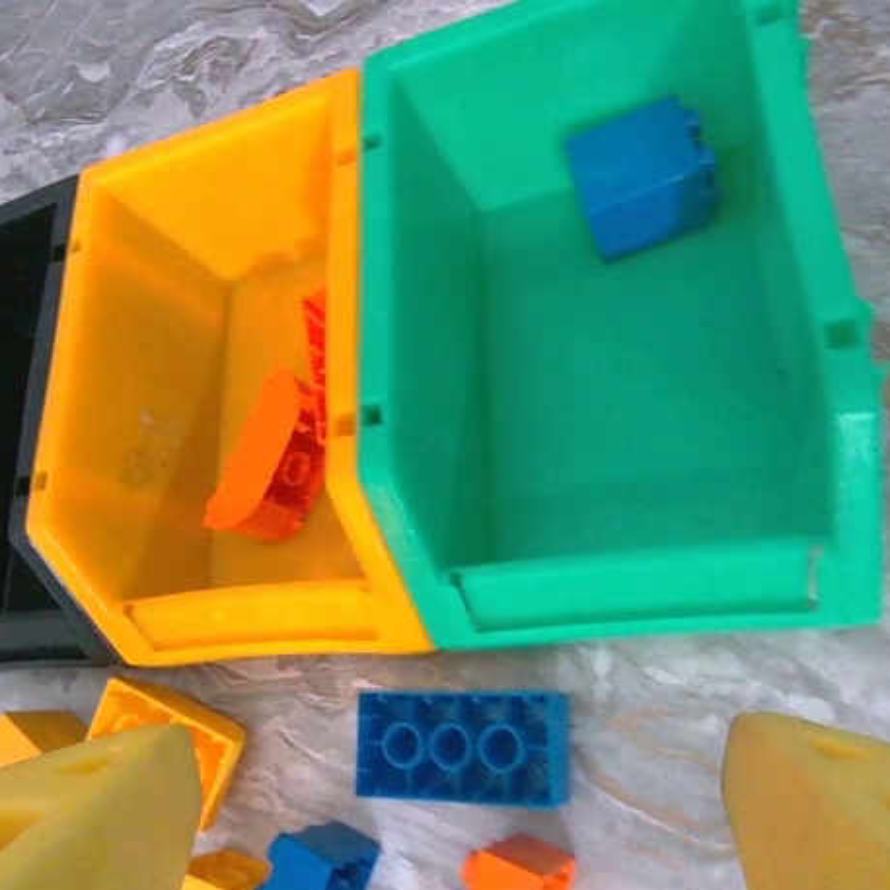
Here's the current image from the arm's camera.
Q: The blue lego: how wide (centimetres)? Number only.
A: 3.2
Q: Distance between the blue lego at (462, 744) and the green container at (645, 585) please
Give it in centimetres. Number only.
A: 8.0
Q: Check the length of the blue lego. Give it in centimetres. Number only.
A: 6.6
Q: Which is closer to where the photo was taken from, the green container or the blue lego?
A: green container
